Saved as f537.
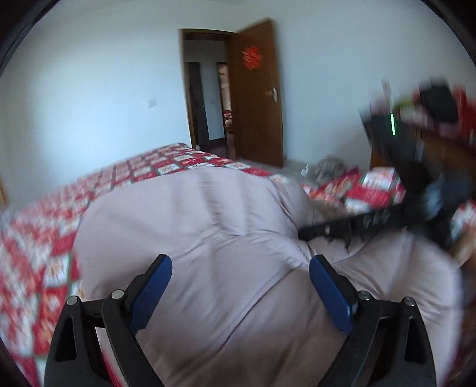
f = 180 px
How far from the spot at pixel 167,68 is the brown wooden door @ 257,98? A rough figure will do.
They're about 123 centimeters apart.
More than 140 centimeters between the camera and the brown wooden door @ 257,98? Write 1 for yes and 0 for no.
1
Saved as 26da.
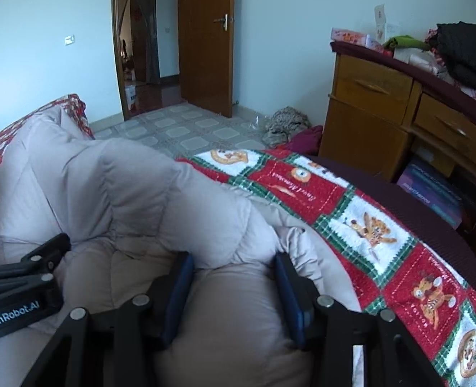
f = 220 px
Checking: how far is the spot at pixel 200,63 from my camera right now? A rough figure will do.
Roughly 208 centimeters from the viewpoint.
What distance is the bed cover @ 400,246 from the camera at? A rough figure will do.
Roughly 16 centimeters from the viewpoint.
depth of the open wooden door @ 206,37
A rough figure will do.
The open wooden door @ 206,37 sits about 180 centimeters away.
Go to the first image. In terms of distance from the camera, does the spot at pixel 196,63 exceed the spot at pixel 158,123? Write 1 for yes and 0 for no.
1
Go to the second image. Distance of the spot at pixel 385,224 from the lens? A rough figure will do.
Roughly 18 centimeters from the viewpoint.
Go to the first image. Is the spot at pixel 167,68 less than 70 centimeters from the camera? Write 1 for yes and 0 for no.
0
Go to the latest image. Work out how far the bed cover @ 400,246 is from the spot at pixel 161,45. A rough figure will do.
Around 421 centimeters, point to point.
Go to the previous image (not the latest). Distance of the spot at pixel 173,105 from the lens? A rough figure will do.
About 188 centimeters from the camera.
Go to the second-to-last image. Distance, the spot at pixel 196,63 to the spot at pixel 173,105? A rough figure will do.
Around 204 centimeters, point to point.
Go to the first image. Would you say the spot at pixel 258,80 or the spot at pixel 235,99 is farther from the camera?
That would be the spot at pixel 235,99.
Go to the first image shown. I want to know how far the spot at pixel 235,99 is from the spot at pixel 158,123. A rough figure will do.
Estimated: 121 centimeters.
